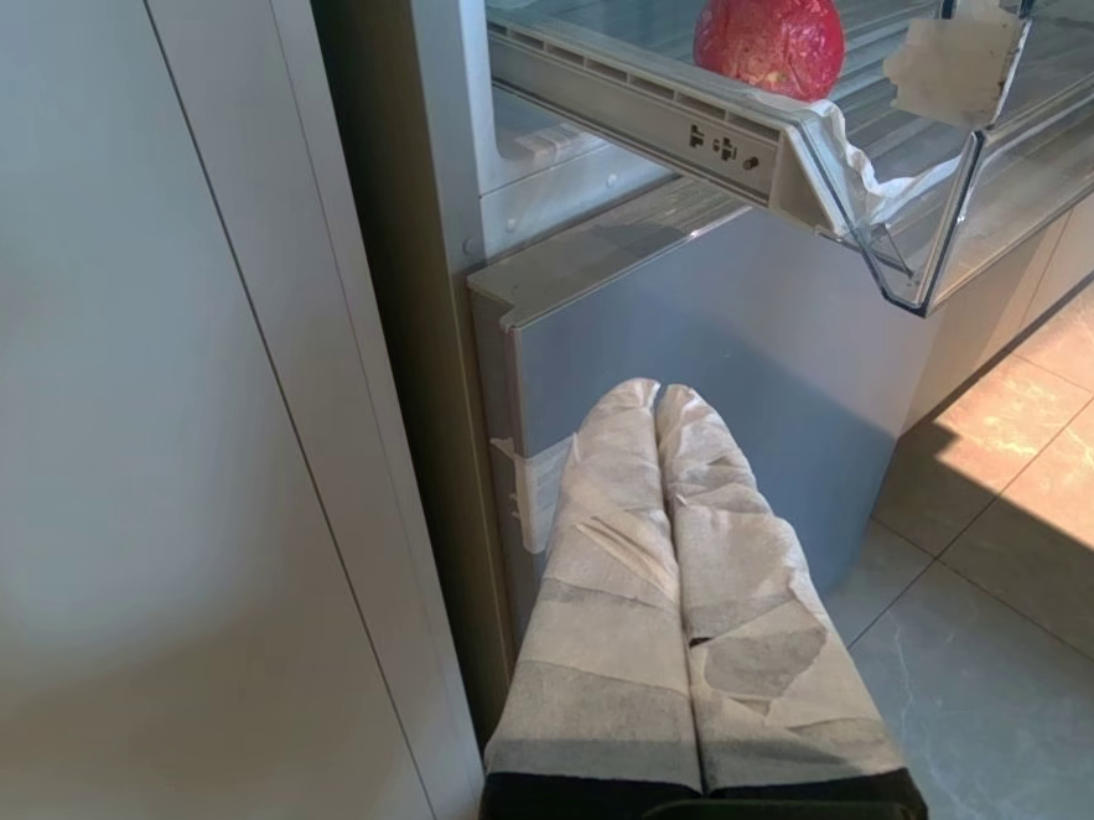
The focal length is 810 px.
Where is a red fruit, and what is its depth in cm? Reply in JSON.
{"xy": [766, 41], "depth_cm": 39.2}
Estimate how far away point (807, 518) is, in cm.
94.5
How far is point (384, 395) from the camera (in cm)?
48.2
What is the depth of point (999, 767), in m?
1.047
